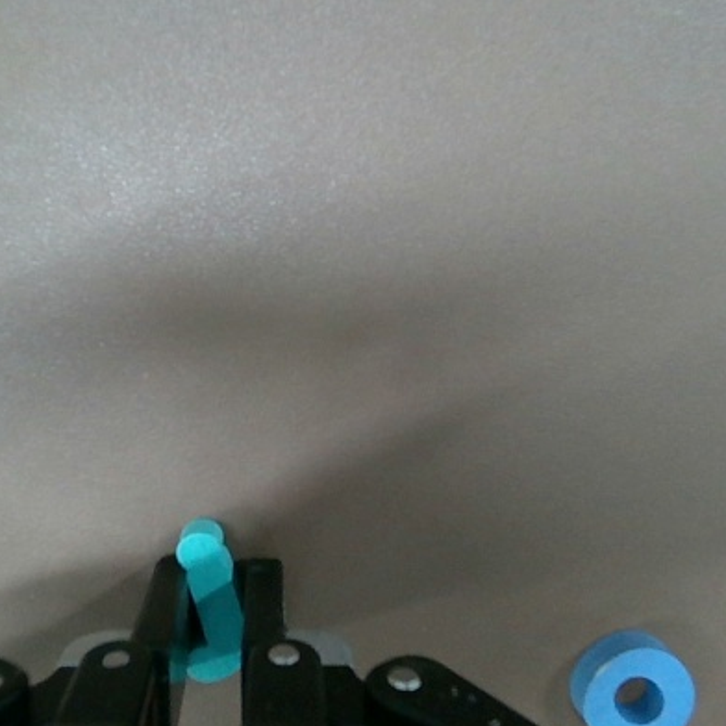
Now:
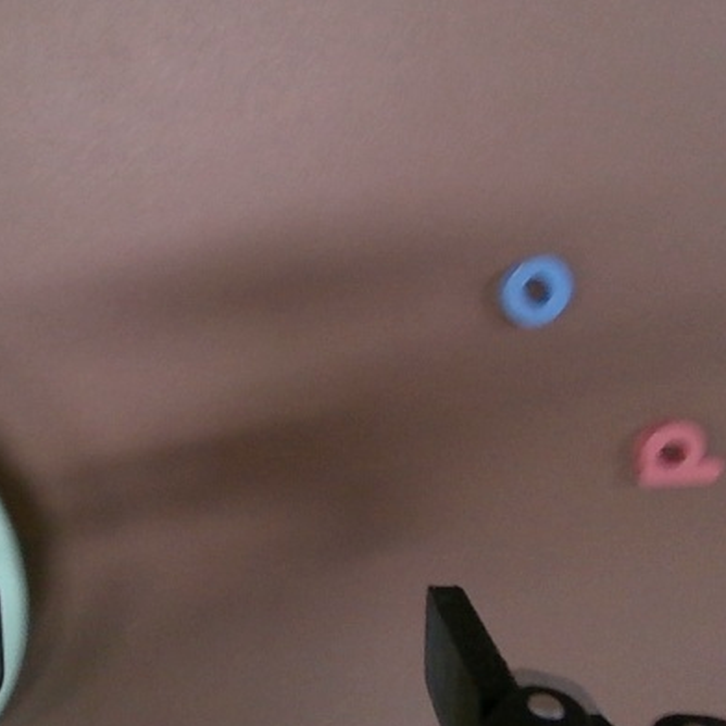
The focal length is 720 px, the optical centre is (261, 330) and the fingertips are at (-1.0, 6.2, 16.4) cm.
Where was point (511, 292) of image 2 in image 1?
[595, 698]
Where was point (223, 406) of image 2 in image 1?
out of view
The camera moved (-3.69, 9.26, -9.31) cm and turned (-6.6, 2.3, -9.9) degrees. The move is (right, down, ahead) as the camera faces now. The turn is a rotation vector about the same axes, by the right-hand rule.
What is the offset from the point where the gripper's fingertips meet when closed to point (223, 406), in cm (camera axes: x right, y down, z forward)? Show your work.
Match in image 1: out of view, so can't triangulate
Depth by eye ≈ 27.3 cm
Right of the camera = (x − centre x) × depth / focal length = (223 − 261) × 27.3 / 720 = -1.4 cm
Down from the camera = (y − centre y) × depth / focal length = (406 − 330) × 27.3 / 720 = 2.9 cm
From the fingertips = (right, down, depth) − fingertips = (-1.4, 2.9, 27.3) − (-1.0, 6.2, 16.4) = (-0.4, -3.3, 10.9) cm
Between the fingers? no
